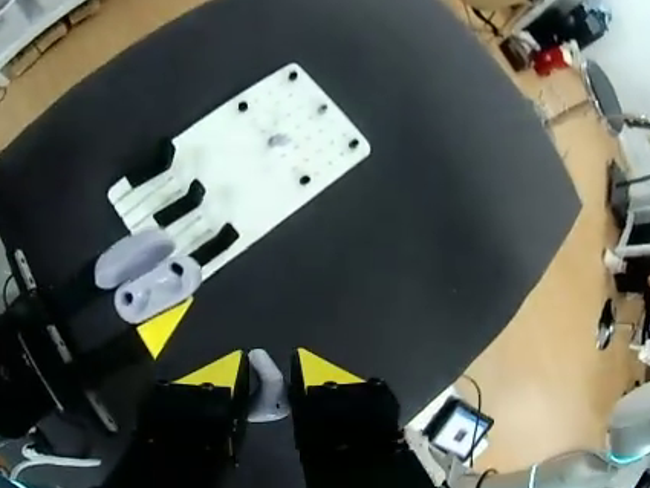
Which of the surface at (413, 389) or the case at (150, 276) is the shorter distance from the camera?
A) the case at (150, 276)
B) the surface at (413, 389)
A
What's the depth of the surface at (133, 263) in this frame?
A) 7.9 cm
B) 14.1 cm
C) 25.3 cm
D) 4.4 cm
B
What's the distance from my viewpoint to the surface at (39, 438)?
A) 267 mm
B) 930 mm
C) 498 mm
A
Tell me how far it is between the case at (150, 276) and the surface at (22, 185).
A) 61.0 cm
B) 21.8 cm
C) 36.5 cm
C
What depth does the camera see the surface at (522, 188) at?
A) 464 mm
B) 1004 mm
A
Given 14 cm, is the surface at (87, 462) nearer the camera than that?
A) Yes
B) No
B
